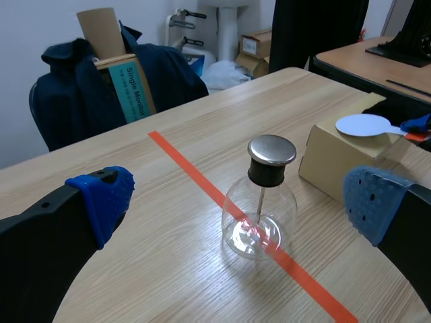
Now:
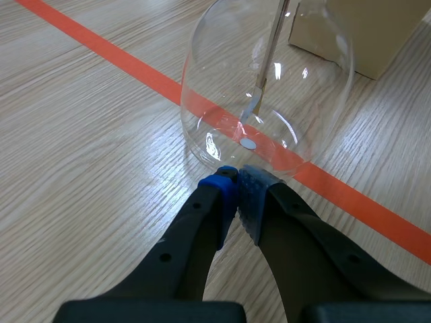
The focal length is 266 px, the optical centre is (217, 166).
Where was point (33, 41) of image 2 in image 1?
[158, 163]
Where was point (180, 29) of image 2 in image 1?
[234, 161]
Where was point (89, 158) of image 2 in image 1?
[177, 232]
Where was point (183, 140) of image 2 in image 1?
[221, 231]
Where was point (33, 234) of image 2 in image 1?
[150, 264]
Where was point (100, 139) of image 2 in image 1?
[183, 224]
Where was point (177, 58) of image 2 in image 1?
[229, 180]
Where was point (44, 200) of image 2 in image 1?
[156, 249]
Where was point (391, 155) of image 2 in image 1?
[338, 257]
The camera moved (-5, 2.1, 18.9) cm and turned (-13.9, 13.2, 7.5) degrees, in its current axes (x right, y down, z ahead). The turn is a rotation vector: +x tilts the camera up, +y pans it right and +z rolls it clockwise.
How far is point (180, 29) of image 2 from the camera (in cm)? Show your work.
Match in image 1: (234, 161)
Lens distortion: small
Corrected for the turn = (234, 161) rotated by (13.9, -13.2, -7.5) degrees = (166, 96)
Parallax in y = 96 - 29 = 67 px
Pixels from centre = 96 - 166 = -70 px
Depth = (focal length * move down - pixels from centre * move ahead) / parallax = (266 * 2.1 - (-70) * 18.9) / 67 = (558.6 - (-1323)) / 67 = 1881.6 / 67 = 28.1 cm
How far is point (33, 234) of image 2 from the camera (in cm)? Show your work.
Match in image 1: (150, 264)
Lens distortion: small
Corrected for the turn = (150, 264) rotated by (13.9, -13.2, -7.5) degrees = (96, 212)
Parallax in x = 96 - 33 = 63 px
Pixels from centre = 96 - 217 = -121 px
Depth = (focal length * move right - pixels from centre * move ahead) / parallax = (266 * (-5) - (-121) * 18.9) / 63 = (-1330 - (-2286.9)) / 63 = 956.9 / 63 = 15.2 cm
